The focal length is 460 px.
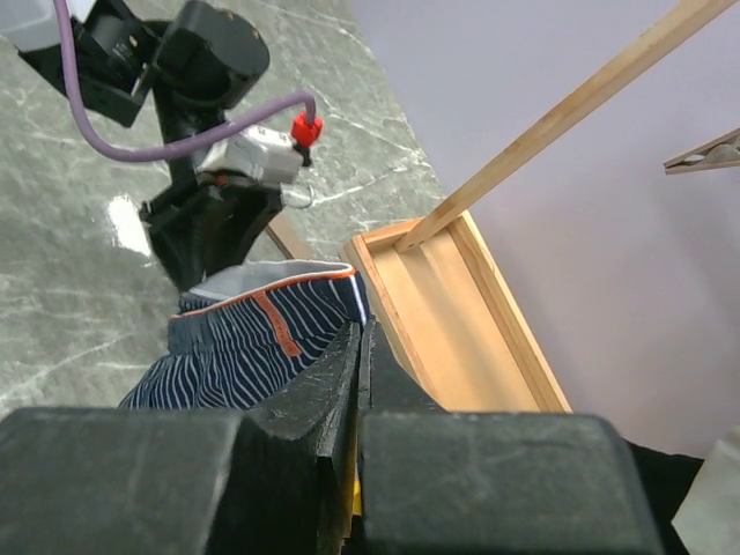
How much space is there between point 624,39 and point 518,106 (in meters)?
0.17

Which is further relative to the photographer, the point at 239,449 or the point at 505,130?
the point at 505,130

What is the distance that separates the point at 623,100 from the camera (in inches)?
22.76

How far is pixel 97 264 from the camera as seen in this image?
52.5cm

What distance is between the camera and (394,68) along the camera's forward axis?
34.10 inches

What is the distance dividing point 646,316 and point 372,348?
62.9cm

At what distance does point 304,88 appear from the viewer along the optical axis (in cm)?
77.4

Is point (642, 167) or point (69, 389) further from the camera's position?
point (642, 167)

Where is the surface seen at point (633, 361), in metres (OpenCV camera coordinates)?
(0.368, 0.125, 0.652)

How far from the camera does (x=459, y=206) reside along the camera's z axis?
616mm

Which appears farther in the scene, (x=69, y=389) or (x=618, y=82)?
(x=69, y=389)

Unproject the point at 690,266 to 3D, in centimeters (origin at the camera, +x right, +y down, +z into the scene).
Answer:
(39.2, -1.1, 56.6)

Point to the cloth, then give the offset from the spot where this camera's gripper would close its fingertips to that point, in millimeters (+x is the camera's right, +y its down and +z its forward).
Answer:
(256, 347), offset (-49, 14, 53)

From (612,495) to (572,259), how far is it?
0.71 m

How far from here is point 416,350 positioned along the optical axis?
2.227 feet

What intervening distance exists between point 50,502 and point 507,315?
0.76 m

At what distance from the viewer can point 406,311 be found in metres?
0.70

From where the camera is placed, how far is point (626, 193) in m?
0.60
